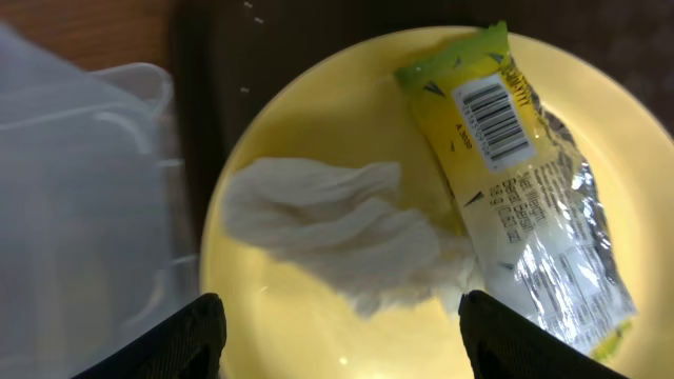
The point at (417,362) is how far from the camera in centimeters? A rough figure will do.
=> 14
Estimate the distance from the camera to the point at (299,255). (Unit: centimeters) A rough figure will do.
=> 13
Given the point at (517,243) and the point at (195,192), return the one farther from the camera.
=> point at (195,192)
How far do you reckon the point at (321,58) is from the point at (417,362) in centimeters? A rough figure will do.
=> 13
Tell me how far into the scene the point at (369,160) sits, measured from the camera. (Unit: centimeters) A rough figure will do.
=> 14
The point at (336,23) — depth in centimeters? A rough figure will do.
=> 15
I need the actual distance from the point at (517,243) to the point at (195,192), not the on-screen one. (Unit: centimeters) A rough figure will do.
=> 13
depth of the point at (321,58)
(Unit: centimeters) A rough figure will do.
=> 15
